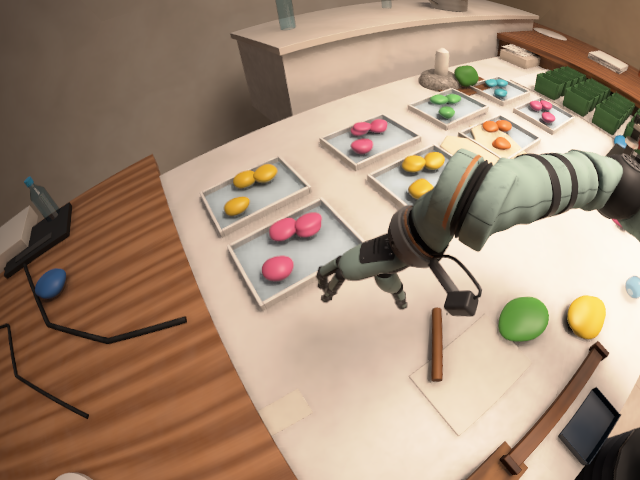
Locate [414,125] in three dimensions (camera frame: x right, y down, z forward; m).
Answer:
(0.319, -0.387, 1.014)

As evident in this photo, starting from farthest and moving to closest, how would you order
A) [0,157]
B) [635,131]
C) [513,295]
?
[0,157], [635,131], [513,295]

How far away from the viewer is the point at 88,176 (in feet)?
5.469

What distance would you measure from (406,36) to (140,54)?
142.4cm

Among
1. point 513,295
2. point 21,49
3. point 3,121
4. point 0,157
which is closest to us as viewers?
point 513,295

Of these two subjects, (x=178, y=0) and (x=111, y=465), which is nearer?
(x=111, y=465)

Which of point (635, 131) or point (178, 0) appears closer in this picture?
point (635, 131)

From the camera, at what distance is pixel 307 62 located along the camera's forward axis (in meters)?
1.120

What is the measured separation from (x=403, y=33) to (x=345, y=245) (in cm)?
113.8

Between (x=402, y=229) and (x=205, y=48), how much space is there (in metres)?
1.892

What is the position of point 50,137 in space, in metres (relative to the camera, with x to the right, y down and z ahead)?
(-1.584, -0.602, 1.367)

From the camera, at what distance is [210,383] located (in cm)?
52.5

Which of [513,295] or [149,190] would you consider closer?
[513,295]

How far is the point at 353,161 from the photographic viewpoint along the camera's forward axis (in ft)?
2.956

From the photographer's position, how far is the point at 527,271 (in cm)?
60.8

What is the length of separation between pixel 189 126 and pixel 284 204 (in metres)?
1.461

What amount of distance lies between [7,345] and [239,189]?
86.3 centimetres

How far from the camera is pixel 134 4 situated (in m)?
1.206

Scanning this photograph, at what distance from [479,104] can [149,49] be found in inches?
67.26

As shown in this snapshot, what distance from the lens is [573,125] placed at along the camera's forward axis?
3.228 ft

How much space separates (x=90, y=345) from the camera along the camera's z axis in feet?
1.923

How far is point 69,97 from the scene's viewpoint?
4.303 ft

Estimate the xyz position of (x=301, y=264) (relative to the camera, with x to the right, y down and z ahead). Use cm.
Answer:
(-3.9, 5.2, 68.6)
